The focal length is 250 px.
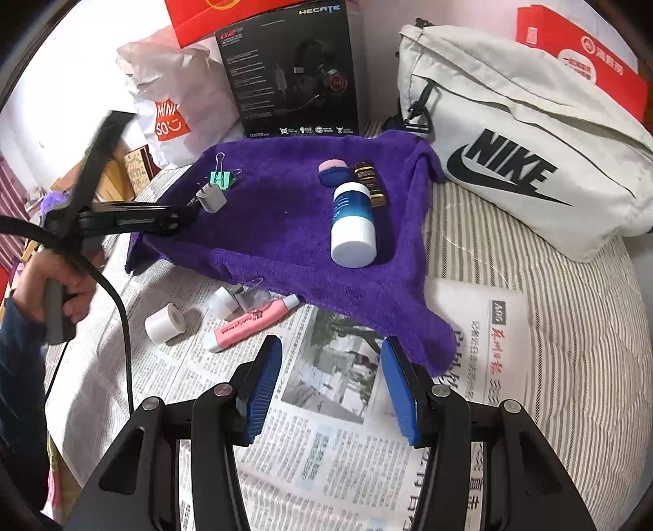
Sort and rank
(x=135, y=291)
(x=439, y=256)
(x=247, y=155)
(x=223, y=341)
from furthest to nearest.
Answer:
(x=247, y=155) > (x=135, y=291) > (x=439, y=256) > (x=223, y=341)

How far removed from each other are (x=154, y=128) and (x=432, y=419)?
21.30 inches

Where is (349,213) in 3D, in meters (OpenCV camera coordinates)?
(0.014, -0.052, 0.199)

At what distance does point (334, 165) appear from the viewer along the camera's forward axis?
0.892 feet

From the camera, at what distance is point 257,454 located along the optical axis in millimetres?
138

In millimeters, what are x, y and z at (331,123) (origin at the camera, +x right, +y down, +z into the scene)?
(-1, -239, 338)

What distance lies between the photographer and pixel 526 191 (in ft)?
0.600

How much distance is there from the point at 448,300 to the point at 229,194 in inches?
11.41

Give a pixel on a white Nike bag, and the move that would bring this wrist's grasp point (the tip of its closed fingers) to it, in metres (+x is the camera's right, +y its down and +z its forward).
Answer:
(523, 143), offset (0.176, -0.161, 0.027)

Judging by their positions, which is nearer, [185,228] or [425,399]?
[425,399]

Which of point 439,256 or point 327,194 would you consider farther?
point 327,194

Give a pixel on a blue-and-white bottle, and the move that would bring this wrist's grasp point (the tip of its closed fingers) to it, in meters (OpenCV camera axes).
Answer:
(352, 223), offset (0.015, -0.079, 0.064)

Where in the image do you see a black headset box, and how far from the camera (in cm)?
[289,74], 27.5 cm

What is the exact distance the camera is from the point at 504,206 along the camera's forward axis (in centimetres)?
22.1

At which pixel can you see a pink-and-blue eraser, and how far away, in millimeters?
(333, 172), 266 millimeters

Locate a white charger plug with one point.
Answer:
[210, 199]

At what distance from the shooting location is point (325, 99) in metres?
0.303

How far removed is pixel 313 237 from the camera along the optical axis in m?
0.237

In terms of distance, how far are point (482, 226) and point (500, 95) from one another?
148 mm

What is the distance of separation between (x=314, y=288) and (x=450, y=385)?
0.120m

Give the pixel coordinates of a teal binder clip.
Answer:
(222, 178)

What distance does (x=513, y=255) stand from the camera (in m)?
0.203

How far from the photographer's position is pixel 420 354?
155mm
